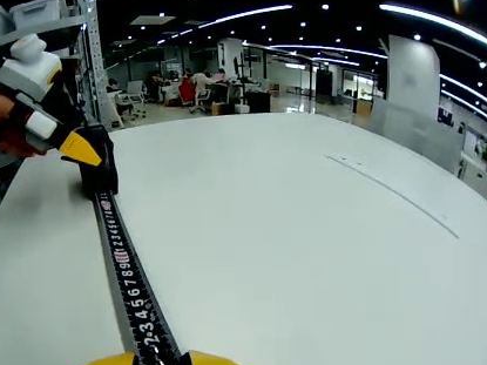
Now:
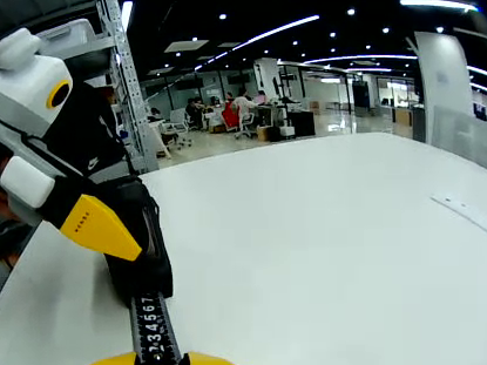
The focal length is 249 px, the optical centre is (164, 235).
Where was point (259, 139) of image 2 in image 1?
[213, 114]
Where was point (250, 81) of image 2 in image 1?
[212, 59]
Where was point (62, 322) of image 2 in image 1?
[50, 212]
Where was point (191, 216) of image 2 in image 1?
[135, 158]
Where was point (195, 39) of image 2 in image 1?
[162, 14]
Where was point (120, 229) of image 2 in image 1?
[90, 149]
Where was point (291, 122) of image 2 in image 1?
[247, 101]
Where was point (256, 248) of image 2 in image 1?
[173, 173]
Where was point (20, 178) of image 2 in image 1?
[39, 123]
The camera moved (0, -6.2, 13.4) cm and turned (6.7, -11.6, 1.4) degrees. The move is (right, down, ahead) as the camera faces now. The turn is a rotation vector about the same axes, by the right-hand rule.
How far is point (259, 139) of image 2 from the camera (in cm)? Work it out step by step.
In image 1: (213, 114)
Lens distortion: too large to triangulate
Depth ~ 426.7 cm
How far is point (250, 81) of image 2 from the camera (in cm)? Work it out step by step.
In image 1: (212, 59)
Lens distortion: too large to triangulate
Depth ~ 530.1 cm
